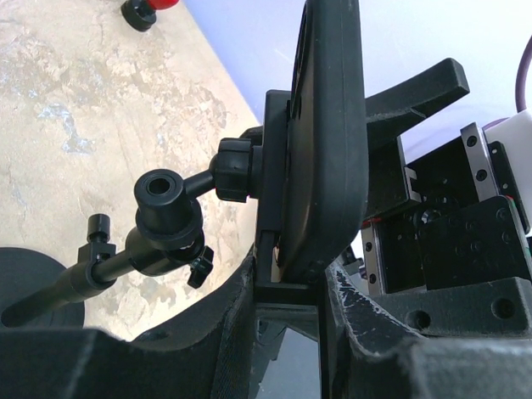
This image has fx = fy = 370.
Suppose a robot must pull the stand at [161, 216], not push it, so it lines up with the image centre. Which side of the stand at [161, 216] should the gripper hold, right or left?
(A) right (B) left
(A)
Moving the stand at [161, 216] the greatest distance sideways to touch a side border, which border, left or right, would it touch?
(A) right (B) left
(A)
